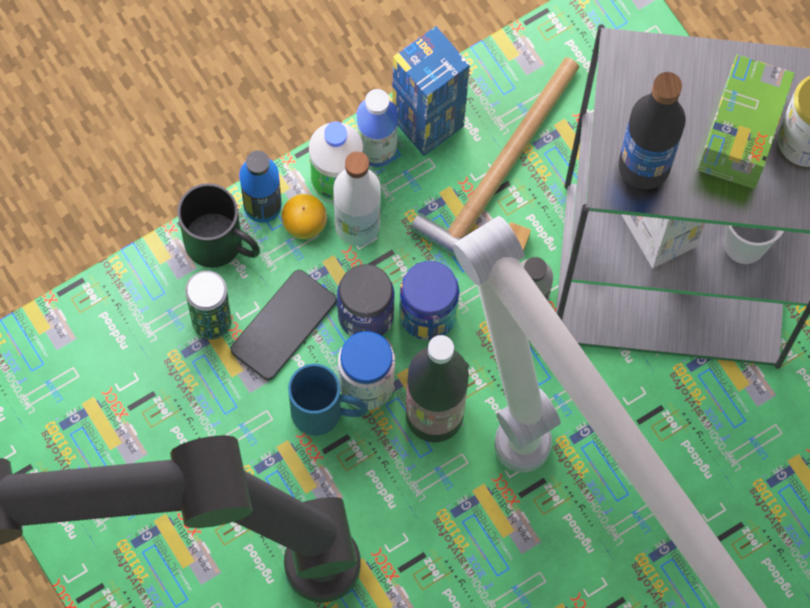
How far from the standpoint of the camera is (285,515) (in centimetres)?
287.8

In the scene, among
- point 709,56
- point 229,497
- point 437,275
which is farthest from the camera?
point 437,275

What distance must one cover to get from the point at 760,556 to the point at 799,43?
1.376 meters

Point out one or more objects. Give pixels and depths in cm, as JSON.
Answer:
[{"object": "bottle", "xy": [437, 391], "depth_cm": 310.3}, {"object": "jar", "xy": [429, 300], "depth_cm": 323.8}]

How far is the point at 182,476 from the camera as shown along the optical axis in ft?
8.843

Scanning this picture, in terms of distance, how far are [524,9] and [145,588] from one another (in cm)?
154.2

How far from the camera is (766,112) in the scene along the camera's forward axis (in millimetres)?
2810

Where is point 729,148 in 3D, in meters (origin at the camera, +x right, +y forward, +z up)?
(0.359, 2.796, 0.172)

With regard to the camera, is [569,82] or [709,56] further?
[569,82]

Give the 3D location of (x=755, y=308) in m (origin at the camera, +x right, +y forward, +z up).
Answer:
(0.463, 3.349, -0.006)

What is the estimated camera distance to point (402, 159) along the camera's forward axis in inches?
134.61

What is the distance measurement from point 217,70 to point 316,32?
0.183 metres

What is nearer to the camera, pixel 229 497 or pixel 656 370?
pixel 229 497

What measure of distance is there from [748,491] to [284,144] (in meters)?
1.312

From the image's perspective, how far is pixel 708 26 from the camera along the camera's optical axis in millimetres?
4379

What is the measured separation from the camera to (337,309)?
11.000 ft

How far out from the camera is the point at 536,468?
10.771 ft

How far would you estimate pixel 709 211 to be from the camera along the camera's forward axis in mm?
2847
